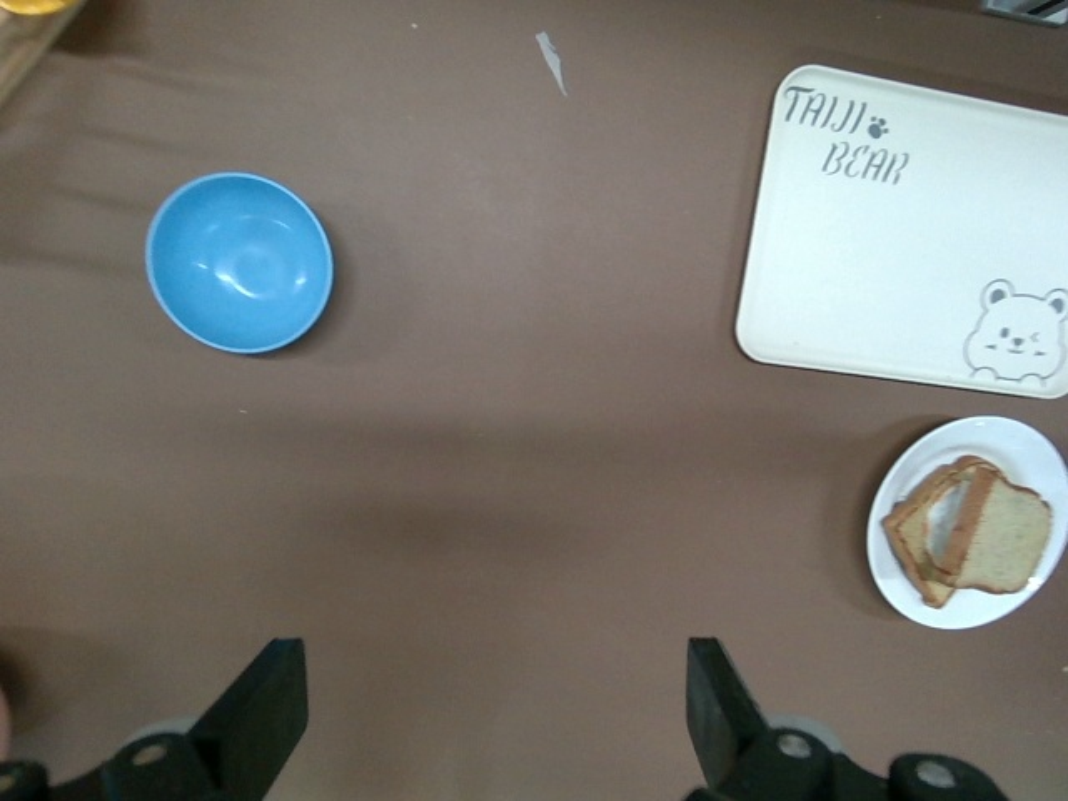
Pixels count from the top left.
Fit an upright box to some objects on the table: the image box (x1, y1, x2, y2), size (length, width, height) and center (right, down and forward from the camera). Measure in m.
- blue bowl: [147, 172, 334, 354]; [0.135, 0.133, 0.045]; [-0.230, -0.108, 0.523] m

